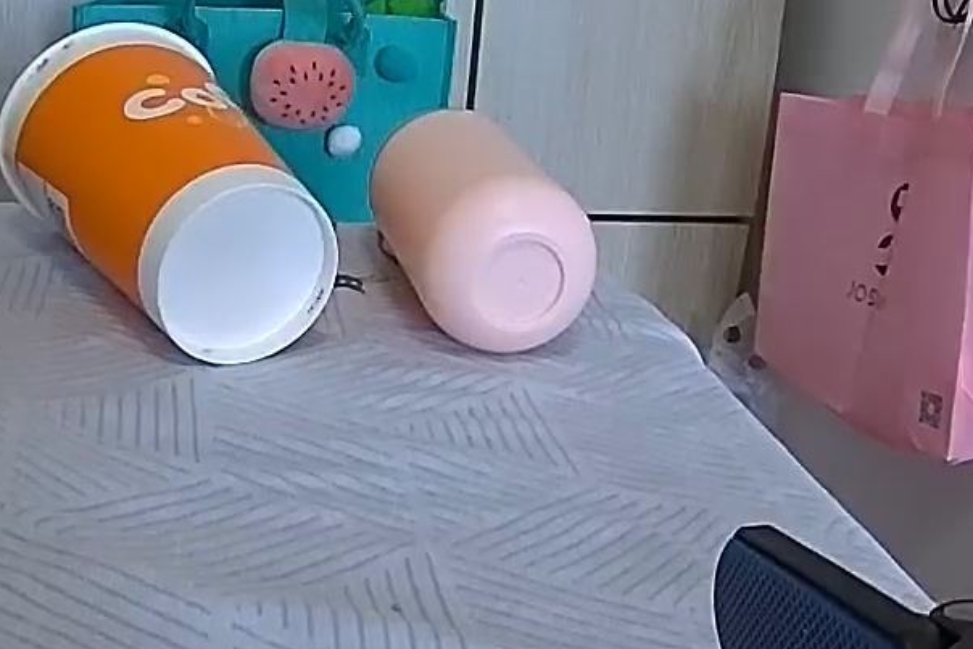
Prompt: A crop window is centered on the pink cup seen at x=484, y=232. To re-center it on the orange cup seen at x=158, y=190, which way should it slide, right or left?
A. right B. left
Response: B

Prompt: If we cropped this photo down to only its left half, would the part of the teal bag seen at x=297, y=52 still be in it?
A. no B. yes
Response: B

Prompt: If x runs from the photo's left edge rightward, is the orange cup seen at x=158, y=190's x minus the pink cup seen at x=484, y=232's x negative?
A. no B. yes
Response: B

